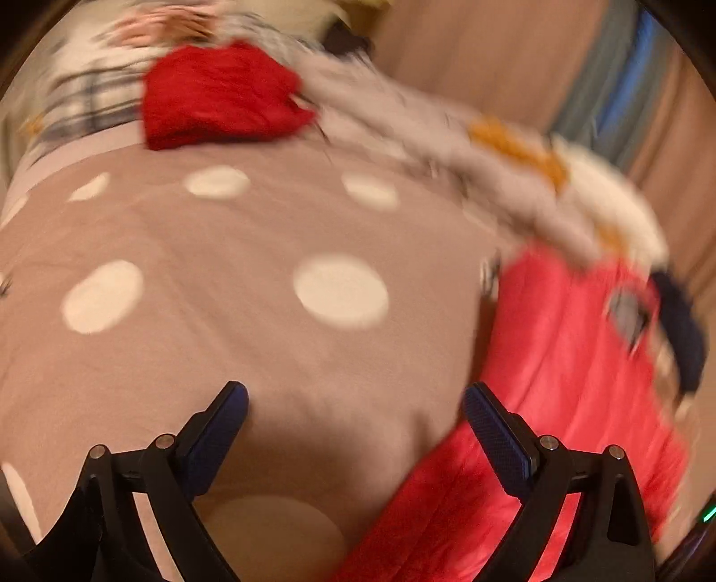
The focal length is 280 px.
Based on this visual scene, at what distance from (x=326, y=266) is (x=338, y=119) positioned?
0.436m

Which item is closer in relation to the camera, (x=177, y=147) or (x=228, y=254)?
(x=228, y=254)

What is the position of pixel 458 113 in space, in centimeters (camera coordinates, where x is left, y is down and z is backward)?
(-36.7, -70.4, -77.2)

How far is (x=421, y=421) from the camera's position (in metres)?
0.150

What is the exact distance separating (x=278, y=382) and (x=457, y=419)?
112mm

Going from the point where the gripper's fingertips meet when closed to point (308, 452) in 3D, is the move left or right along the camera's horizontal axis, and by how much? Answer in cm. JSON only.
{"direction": "left", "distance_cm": 2.4}

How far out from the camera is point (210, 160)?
0.269 meters

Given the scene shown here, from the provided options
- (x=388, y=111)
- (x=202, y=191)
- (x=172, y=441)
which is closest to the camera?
(x=172, y=441)

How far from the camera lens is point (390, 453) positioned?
13.2 cm

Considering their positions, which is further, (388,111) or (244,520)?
(388,111)

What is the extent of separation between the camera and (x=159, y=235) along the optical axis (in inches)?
6.94

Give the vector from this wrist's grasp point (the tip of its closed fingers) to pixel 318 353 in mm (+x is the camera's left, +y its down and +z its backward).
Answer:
(22, -7, -29)

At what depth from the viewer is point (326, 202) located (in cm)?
26.6

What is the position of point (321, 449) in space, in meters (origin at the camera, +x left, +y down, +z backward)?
(0.018, 0.071, -0.125)

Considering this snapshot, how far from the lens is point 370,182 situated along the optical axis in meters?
0.329

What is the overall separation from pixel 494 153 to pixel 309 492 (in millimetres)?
714

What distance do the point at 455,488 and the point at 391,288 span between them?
149 millimetres

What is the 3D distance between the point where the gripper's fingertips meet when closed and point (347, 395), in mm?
23

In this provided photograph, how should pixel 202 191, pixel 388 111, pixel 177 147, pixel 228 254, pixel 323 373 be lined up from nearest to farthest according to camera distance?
pixel 323 373 → pixel 228 254 → pixel 202 191 → pixel 177 147 → pixel 388 111

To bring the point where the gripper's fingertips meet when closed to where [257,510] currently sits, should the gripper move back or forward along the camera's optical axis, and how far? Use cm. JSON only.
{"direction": "back", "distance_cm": 3.5}

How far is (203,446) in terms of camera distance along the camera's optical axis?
2.69 inches

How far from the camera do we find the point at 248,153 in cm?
30.0

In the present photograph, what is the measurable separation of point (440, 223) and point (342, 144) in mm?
217

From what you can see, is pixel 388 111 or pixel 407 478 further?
pixel 388 111

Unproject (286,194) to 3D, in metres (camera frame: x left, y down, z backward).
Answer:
(0.072, -0.114, -0.258)

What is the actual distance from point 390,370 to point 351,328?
36 millimetres

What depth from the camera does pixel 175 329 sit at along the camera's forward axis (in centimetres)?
13.8
